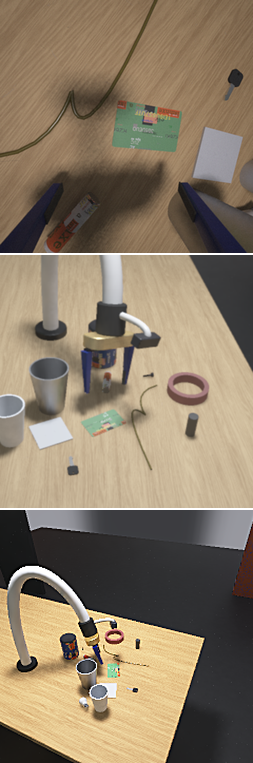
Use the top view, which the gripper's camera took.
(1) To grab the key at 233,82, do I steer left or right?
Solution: right
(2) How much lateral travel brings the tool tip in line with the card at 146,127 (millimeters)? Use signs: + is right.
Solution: 30
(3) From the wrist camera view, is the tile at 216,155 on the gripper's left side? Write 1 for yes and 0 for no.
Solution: 0
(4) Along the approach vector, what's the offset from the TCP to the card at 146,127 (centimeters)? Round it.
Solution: 6
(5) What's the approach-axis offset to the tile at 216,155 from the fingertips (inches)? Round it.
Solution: 3
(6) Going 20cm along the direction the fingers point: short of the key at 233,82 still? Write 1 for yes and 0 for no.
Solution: 0
